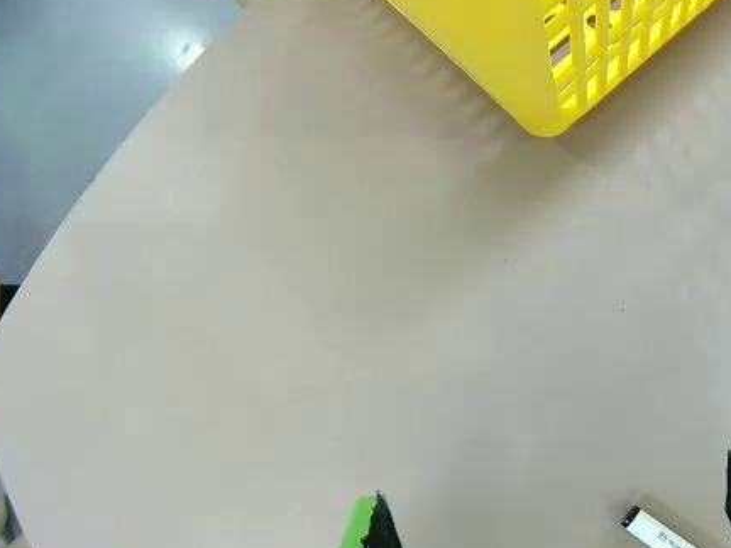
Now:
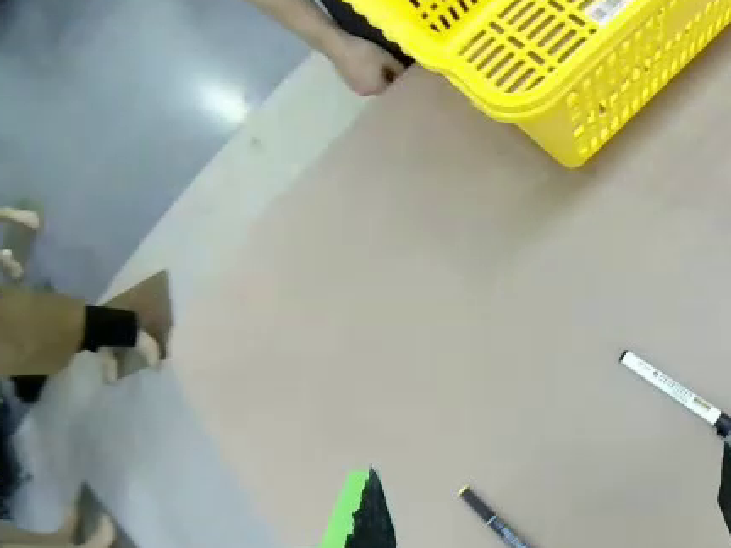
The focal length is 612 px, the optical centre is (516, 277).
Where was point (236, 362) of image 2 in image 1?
[41, 426]
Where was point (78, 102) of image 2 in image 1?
[23, 56]
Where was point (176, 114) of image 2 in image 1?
[116, 67]
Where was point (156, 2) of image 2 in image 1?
out of view
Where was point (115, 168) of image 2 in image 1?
[52, 127]
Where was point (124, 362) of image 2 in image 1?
hidden
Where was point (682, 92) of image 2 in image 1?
out of view
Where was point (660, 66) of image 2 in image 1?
out of view
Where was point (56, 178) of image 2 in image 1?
out of view
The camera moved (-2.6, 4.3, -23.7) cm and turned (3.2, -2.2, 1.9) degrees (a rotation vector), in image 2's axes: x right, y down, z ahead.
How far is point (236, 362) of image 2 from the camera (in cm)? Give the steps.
In image 1: (41, 426)
Lens distortion: too large to triangulate
Estimated depth: about 55.3 cm
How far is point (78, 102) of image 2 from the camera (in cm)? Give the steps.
In image 1: (23, 56)
Lens distortion: too large to triangulate
Estimated depth: about 215.4 cm
